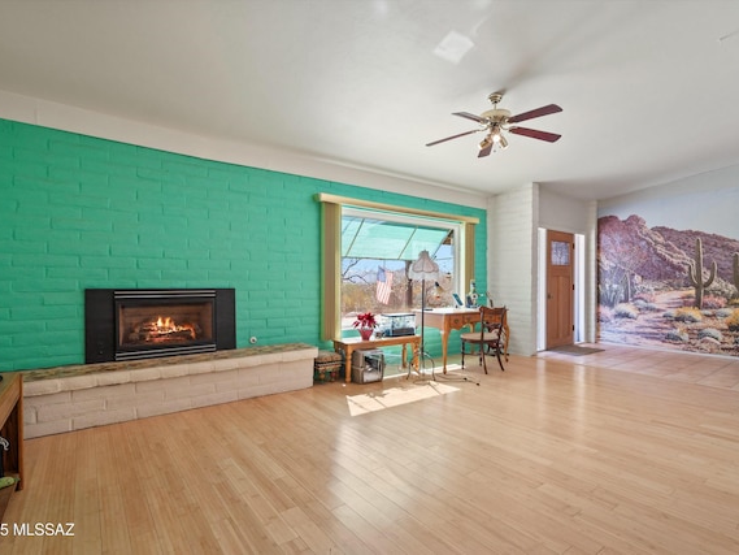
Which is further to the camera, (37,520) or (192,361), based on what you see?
(192,361)

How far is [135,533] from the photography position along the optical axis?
6.02ft

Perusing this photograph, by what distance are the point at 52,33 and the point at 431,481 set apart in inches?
147

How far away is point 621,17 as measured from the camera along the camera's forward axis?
245cm

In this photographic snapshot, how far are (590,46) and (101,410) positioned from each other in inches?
189

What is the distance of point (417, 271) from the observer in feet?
16.3

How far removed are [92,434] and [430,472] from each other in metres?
2.67

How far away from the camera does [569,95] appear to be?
135 inches

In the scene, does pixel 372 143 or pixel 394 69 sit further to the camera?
pixel 372 143

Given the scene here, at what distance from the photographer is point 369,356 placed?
4665 millimetres

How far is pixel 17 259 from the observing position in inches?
128

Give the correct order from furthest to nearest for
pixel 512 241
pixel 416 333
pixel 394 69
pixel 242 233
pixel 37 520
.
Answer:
pixel 512 241 → pixel 416 333 → pixel 242 233 → pixel 394 69 → pixel 37 520

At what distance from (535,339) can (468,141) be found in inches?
143

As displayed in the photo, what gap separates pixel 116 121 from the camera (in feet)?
12.0

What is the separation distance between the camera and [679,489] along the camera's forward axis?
7.18 ft

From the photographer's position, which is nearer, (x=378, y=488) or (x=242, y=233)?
(x=378, y=488)

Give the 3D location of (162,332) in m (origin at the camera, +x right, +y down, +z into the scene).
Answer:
(-2.13, 0.57, 3.93)

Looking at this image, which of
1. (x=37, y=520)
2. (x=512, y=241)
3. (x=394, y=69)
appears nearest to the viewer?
(x=37, y=520)

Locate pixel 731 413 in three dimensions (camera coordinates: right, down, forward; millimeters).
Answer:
(3392, 1276, 3450)

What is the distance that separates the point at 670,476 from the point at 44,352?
490 centimetres

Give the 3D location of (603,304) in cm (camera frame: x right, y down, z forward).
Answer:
(471, 55, 747)

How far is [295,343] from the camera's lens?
15.1 ft

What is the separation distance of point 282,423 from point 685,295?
22.7 ft
